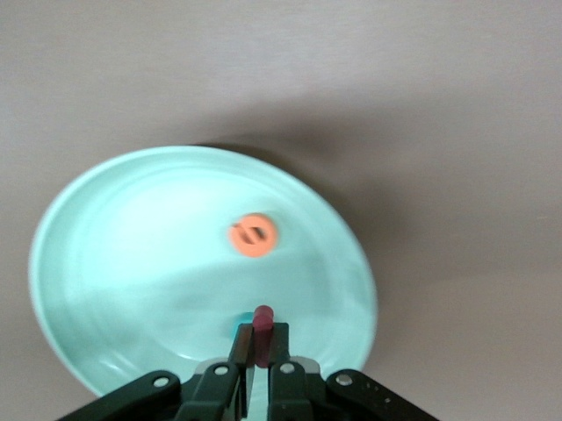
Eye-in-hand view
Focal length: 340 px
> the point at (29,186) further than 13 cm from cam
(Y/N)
Y
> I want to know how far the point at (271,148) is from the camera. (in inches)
7.3 in
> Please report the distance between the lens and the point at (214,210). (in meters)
0.192 m
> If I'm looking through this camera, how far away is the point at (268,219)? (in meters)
0.189 m
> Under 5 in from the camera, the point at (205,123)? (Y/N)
N
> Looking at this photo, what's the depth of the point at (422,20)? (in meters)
0.162 m
